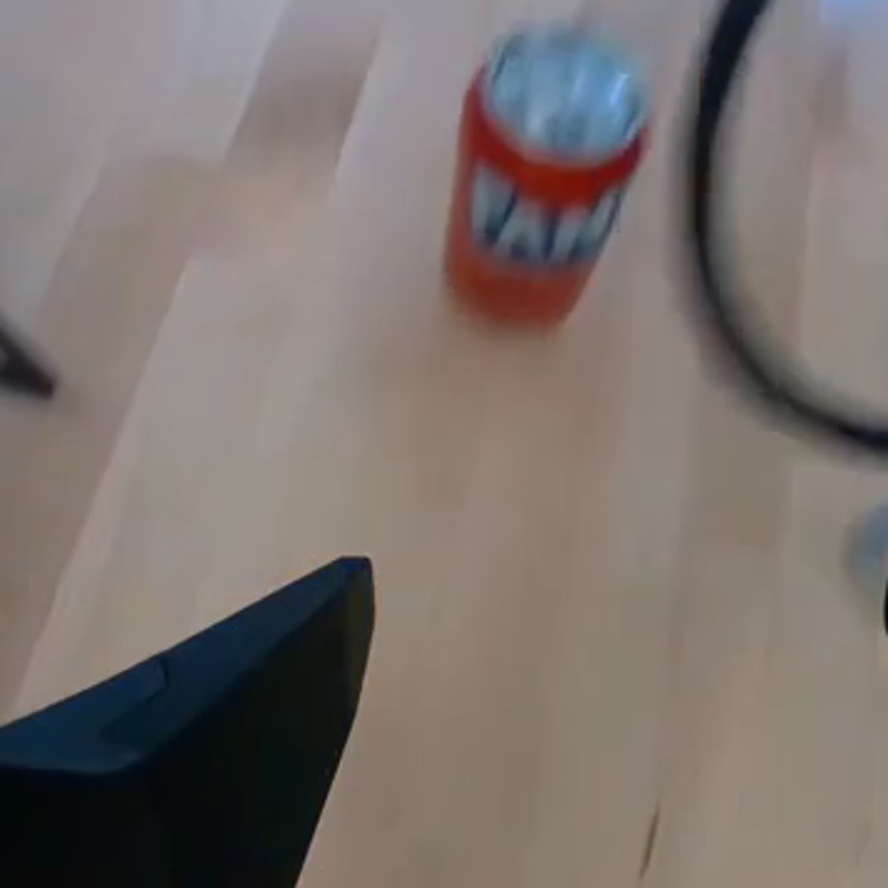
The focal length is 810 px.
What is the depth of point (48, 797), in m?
0.049
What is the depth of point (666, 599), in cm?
34.0
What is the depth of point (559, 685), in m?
0.321
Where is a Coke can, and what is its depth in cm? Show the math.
Position in the image: (554, 97)
Opposite edges: (457, 164), (625, 186)
Span in the image = √((625 − 457)² + (186 − 164)²) = 169 px
True span ≈ 6.0 cm
Depth = focal length × true span ÷ span in the image = 810 × 6.0 ÷ 169 = 28.8 cm
